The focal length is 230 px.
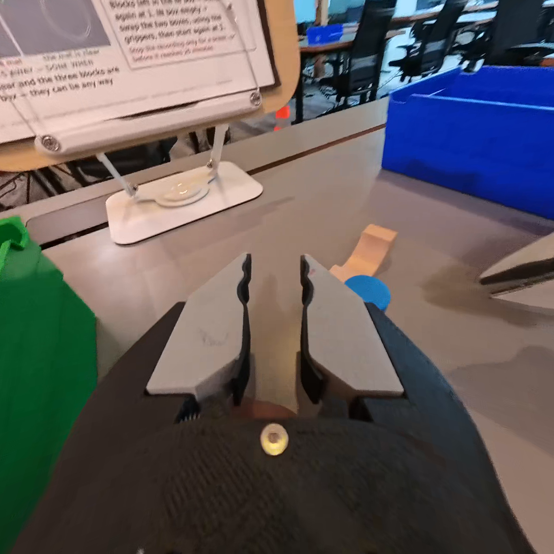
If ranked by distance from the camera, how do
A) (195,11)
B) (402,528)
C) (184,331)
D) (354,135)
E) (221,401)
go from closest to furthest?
(402,528), (221,401), (184,331), (195,11), (354,135)

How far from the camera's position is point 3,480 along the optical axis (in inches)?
3.35

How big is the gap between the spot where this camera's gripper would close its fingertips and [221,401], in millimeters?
104

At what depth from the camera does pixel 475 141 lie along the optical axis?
27.5 centimetres

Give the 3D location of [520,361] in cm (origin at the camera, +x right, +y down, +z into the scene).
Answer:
(17.6, 6.1, 16.8)

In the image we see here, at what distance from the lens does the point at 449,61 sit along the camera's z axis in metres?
3.729

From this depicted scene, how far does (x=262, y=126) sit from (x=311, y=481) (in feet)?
12.440

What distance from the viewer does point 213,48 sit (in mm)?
227

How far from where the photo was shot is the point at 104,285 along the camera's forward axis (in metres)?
0.256

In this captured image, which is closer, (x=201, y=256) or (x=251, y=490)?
(x=251, y=490)

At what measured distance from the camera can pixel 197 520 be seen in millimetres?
40

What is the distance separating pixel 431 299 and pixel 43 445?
0.274 m

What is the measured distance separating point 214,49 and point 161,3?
0.159ft

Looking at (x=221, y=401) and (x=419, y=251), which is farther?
(x=419, y=251)

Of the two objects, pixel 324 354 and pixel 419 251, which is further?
pixel 419 251

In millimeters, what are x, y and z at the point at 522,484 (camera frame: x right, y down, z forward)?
(133, 112, 126)

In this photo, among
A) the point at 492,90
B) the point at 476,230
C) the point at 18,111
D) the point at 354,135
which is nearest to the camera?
the point at 18,111

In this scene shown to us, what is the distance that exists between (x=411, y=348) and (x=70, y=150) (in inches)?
11.51

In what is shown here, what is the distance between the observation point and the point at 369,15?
2010mm

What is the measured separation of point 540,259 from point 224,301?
160 mm

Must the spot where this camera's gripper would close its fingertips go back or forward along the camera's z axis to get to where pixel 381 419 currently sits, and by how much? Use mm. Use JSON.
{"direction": "back", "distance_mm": 96}

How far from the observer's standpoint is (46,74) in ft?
0.608

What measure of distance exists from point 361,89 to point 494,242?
3.149 metres

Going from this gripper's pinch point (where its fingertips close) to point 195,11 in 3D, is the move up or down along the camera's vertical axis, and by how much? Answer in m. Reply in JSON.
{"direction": "up", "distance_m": 0.227}

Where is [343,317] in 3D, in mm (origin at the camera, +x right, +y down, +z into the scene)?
(25, 15, 87)

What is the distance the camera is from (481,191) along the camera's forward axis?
301 mm

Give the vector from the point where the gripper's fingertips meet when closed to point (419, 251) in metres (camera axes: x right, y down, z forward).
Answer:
(0.154, -0.013, 0.098)
